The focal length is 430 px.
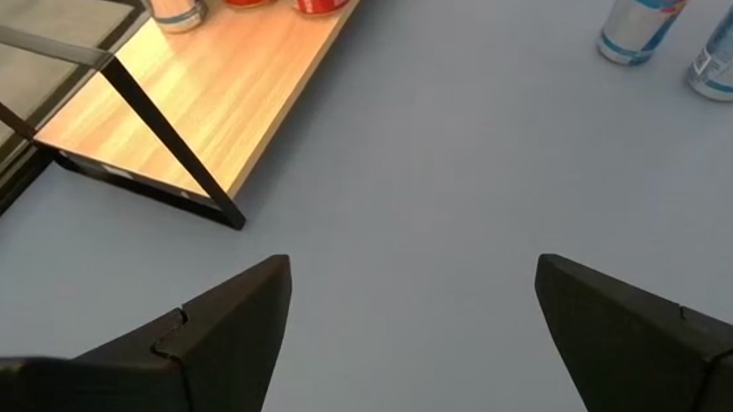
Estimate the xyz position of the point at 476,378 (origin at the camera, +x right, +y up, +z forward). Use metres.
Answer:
(0.071, -0.111, 0.273)

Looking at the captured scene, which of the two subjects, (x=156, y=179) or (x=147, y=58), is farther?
(x=147, y=58)

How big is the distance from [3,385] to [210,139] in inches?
12.61

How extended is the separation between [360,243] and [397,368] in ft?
0.311

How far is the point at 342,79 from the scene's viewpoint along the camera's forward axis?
41.7cm

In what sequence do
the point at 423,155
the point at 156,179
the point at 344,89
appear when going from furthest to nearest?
the point at 344,89 > the point at 423,155 > the point at 156,179

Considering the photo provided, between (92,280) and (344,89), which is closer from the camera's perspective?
(92,280)

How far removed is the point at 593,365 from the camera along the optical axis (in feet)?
0.272

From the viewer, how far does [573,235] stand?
315 millimetres

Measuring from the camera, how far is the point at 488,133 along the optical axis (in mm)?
370

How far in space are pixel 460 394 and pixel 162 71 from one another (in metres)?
0.359

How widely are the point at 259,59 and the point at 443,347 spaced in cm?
28.3

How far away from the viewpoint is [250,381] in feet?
0.270

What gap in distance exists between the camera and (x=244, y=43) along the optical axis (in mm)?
388

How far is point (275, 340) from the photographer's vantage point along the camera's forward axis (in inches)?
3.72

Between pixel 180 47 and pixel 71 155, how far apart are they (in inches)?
5.29

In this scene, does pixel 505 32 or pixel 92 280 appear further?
pixel 505 32

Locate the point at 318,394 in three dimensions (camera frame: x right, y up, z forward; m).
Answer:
(-0.031, -0.122, 0.277)

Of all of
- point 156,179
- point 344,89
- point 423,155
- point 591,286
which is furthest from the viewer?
point 344,89

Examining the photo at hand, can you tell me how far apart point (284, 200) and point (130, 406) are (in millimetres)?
309

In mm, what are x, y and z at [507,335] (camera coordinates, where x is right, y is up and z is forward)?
(95, -87, 285)

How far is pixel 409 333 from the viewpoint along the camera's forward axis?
0.958 ft

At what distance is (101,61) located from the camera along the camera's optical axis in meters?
0.196
